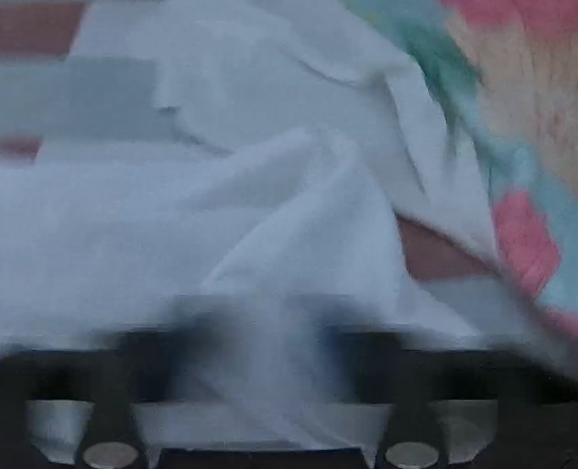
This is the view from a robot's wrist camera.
- What depth does the camera see the point at (213,127) at?
A. 24 cm B. 11 cm
- A
- What's the as-the-crow-flies distance from the point at (141,44) to the point at (49,387)?
A. 37 cm B. 10 cm C. 16 cm D. 24 cm
- D
- Let me know the depth of the point at (515,383).
A. 8 cm B. 41 cm C. 14 cm D. 24 cm
- A
